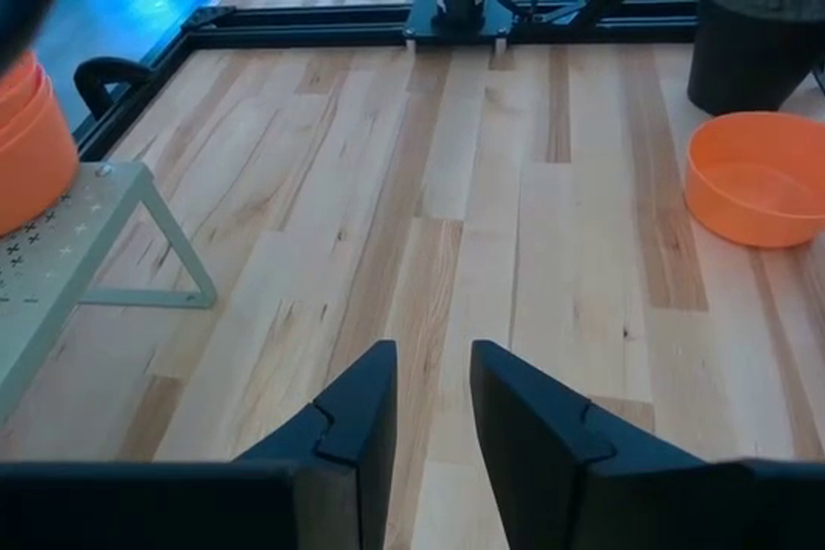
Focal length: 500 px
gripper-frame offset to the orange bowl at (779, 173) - Right by 308 millimeters / up by 1 millimeter / forward by 312 millimeters.
